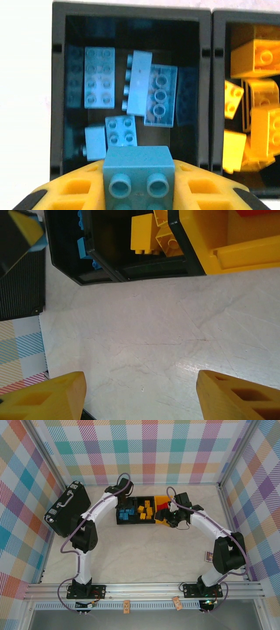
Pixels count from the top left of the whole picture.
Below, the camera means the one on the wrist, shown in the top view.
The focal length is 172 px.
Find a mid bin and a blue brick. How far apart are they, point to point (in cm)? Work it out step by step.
Mid bin: at (217, 100), depth ≈ 13.1 cm
Blue brick: at (138, 166), depth ≈ 7.1 cm
Offset across the image ≈ 6.8 cm
Depth offset = 13.1 - 7.1 = 6.0 cm
Straight-line distance = sqrt(offset across the image^2 + depth offset^2) = sqrt(6.8^2 + 6.0^2) = 9.1 cm
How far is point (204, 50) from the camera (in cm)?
13.2
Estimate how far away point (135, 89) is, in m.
0.17
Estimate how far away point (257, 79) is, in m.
0.20
